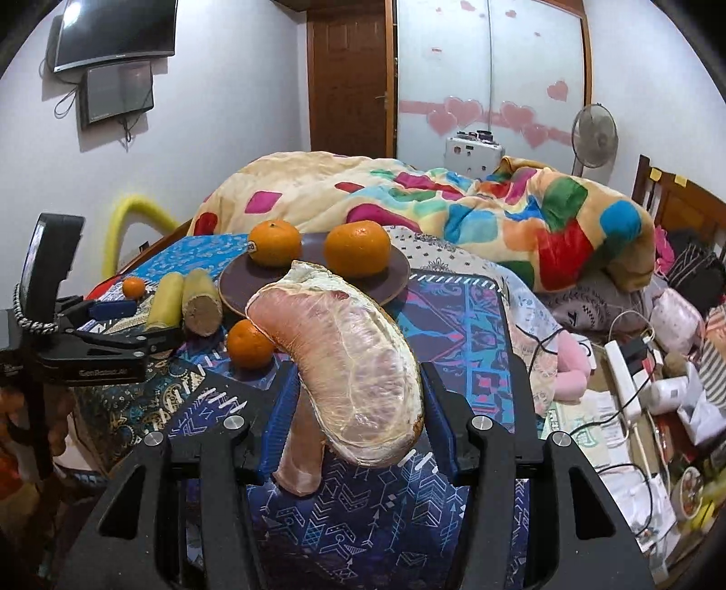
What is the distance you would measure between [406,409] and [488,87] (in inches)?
87.15

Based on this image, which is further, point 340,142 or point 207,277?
point 340,142

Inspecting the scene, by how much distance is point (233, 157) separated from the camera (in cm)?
168.4

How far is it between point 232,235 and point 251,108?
1.965 m

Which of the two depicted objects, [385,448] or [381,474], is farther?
[381,474]

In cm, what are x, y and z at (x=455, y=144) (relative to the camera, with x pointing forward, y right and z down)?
(146.3, 62.2, -97.1)

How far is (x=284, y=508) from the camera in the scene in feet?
0.379

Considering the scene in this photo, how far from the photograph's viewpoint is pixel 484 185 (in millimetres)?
943

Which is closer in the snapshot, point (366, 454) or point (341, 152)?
point (366, 454)

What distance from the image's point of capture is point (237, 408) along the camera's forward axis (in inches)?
6.51

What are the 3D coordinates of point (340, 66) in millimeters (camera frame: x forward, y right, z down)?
(2000, -132, -2263)

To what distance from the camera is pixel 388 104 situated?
167.0cm

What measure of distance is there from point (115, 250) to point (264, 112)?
1.653 meters

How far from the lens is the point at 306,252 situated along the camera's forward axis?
338 mm

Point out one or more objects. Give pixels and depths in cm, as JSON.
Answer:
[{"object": "patterned cloth", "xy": [363, 522], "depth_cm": 11.1}, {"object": "pomelo segment", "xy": [353, 362], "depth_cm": 11.2}]

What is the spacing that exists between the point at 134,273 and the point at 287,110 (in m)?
2.549

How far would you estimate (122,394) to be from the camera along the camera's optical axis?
161 mm

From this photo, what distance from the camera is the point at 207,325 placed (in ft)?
0.663
